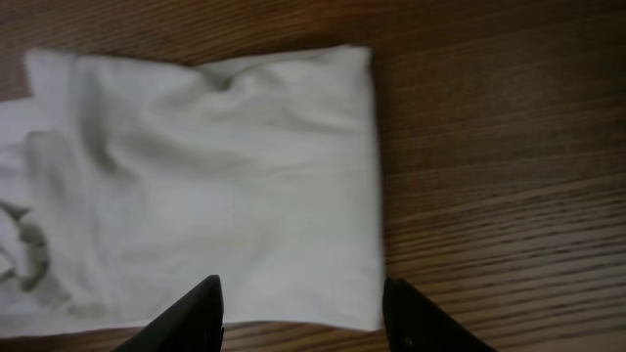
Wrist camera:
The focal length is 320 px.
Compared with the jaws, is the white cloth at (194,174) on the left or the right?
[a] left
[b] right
a
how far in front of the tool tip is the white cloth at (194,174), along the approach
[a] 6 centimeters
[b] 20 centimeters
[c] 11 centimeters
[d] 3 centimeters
c
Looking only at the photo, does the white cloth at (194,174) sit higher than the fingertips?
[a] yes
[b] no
a
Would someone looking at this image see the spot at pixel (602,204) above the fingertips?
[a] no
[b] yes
b
